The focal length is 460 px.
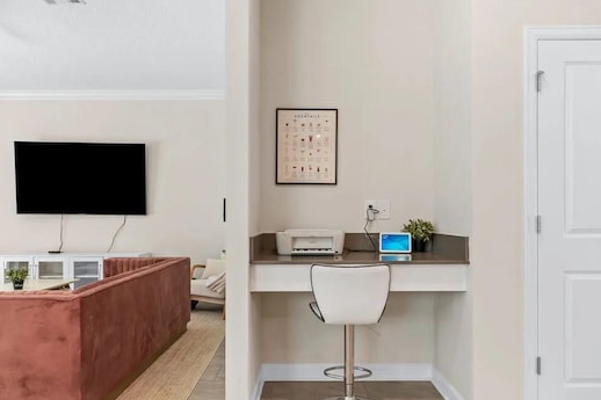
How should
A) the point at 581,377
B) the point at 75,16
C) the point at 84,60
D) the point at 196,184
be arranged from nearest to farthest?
the point at 581,377 < the point at 75,16 < the point at 84,60 < the point at 196,184

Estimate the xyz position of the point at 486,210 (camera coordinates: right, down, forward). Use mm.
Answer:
(974, 55, 2382)

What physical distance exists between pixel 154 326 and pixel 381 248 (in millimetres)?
1951

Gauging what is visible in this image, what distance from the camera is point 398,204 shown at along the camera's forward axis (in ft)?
10.1

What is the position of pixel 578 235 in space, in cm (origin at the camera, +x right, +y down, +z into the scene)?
(145, 19, 236)

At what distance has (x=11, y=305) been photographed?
2.37m

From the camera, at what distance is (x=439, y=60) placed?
2962 mm

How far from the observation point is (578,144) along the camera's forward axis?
7.78 ft

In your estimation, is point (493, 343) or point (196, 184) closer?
point (493, 343)

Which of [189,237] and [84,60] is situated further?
[189,237]

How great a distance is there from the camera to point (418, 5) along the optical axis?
3107mm

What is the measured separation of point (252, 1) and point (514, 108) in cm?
156

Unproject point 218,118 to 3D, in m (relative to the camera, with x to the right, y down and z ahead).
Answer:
(-1.04, -1.04, 5.92)

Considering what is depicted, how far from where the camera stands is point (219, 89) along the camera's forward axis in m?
5.83

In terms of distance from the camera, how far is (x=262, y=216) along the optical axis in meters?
3.08

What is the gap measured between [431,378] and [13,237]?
5406mm

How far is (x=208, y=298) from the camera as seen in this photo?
17.3 ft

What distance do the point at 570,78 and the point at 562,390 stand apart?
5.34 feet

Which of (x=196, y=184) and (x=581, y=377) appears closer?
(x=581, y=377)

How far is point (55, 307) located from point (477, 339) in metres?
2.19

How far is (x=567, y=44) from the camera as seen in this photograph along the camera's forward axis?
2.39m

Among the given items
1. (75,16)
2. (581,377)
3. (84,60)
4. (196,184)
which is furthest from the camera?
(196,184)

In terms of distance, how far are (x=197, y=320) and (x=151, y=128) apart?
253 cm
